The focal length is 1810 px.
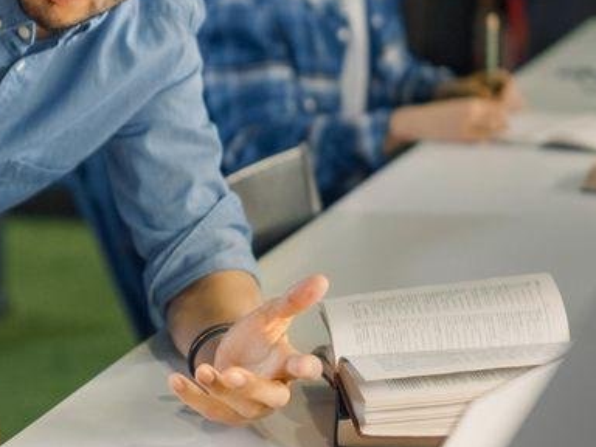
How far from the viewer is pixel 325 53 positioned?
3.08 metres

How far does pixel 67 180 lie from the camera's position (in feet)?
7.35

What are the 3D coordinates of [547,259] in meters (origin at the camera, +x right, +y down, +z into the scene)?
(0.32, 0.05, 2.39)

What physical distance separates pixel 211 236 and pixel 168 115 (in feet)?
0.47

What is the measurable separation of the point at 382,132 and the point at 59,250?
1.92m

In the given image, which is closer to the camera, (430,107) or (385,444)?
(385,444)

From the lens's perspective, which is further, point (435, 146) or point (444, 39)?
point (444, 39)

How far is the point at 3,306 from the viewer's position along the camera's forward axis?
4238 millimetres

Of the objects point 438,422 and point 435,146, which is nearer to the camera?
point 438,422

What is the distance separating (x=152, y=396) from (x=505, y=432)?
0.84 m

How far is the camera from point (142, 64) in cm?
194

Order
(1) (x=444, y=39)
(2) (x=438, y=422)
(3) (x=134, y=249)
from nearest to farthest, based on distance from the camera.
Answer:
(2) (x=438, y=422), (3) (x=134, y=249), (1) (x=444, y=39)

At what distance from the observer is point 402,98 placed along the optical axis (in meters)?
3.31

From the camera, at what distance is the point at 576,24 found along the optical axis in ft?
16.0

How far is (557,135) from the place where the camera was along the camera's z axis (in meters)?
3.13

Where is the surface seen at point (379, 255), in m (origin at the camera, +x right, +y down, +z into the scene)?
(0.11, 0.04, 2.41)

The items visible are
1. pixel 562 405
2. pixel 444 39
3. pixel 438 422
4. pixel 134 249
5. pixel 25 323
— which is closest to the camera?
pixel 562 405

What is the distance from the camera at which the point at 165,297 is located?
1.96 m

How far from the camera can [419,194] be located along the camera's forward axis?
2.78 meters

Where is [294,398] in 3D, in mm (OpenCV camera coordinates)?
(-4, 174, 1814)

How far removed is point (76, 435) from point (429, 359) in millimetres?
340

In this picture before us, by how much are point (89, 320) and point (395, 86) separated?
49.5 inches

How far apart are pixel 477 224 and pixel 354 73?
0.66 m
